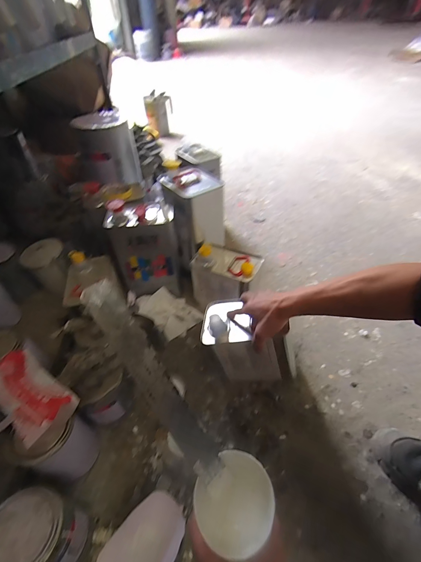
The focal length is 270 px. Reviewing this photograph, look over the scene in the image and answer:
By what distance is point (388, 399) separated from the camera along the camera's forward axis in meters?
0.593

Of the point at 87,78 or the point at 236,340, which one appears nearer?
the point at 236,340

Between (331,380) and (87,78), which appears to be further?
(87,78)

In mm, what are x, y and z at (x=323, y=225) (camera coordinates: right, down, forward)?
(460, -214, 1139)

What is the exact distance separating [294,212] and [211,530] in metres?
1.146

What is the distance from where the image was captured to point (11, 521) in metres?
0.346

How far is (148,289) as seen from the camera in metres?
0.804

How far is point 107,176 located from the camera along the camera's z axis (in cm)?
90.9

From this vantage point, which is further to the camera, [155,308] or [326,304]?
[155,308]

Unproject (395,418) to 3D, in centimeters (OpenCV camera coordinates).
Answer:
(40.3, 30.1, 55.9)

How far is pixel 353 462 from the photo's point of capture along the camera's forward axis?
494mm

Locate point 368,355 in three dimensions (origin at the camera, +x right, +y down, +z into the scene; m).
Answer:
(0.403, 0.194, 0.675)

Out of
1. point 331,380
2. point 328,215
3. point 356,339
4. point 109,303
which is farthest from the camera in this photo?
point 328,215

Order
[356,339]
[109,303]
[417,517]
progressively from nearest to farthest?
1. [109,303]
2. [417,517]
3. [356,339]

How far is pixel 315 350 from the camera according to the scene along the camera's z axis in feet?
2.275

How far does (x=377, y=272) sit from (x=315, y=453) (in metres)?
0.382

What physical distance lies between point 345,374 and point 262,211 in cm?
77.5

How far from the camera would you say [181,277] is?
0.829m

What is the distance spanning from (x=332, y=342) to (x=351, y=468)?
0.303 m

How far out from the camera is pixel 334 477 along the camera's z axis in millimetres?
475

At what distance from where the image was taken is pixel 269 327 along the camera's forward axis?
1.622ft

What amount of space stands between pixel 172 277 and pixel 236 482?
1.884ft

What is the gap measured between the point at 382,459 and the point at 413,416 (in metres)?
0.140
